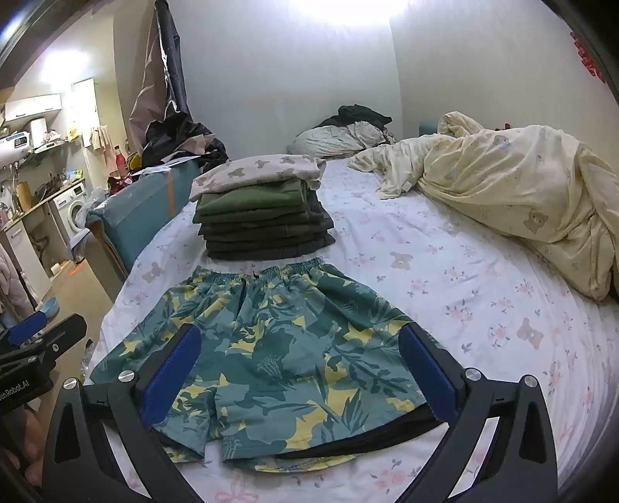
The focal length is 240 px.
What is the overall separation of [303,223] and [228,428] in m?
0.428

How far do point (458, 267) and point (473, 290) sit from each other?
7.6cm

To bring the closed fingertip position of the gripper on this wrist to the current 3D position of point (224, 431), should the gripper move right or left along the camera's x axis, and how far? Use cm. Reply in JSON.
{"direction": "left", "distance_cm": 9.2}

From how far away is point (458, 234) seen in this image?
0.528 meters

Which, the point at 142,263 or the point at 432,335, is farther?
the point at 142,263

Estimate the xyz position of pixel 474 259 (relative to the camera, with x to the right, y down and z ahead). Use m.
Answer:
(0.392, 0.004, 0.434)

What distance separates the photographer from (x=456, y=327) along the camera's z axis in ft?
1.012

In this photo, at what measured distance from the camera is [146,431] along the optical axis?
0.041 m

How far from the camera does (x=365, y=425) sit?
8.89 inches

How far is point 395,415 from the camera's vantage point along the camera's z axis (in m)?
0.226

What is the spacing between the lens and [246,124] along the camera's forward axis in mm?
1428

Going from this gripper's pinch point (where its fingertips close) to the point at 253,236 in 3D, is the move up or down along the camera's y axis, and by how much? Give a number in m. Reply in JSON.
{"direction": "up", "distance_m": 0.084}

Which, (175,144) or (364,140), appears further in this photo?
(364,140)

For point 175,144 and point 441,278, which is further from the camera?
point 175,144

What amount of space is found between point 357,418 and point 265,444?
0.113 meters

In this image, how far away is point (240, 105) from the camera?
1.348 m

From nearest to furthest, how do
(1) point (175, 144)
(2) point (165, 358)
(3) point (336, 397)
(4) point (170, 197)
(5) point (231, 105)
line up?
(2) point (165, 358), (3) point (336, 397), (4) point (170, 197), (1) point (175, 144), (5) point (231, 105)

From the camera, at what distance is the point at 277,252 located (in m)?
0.551

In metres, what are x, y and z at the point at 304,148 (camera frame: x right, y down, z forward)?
(0.025, -0.694, 1.400)

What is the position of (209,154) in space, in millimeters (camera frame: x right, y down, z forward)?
(-527, -599, 1214)

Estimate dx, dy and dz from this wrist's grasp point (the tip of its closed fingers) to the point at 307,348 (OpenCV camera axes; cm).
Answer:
(1.0, 9.2, 19.4)

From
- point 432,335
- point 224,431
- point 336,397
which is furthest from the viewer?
point 432,335

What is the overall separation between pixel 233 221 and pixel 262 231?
6.8 cm

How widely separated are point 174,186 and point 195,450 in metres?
0.969

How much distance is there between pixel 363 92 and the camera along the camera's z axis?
1369 millimetres

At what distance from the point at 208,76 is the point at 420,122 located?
1465 mm

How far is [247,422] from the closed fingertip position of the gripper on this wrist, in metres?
0.198
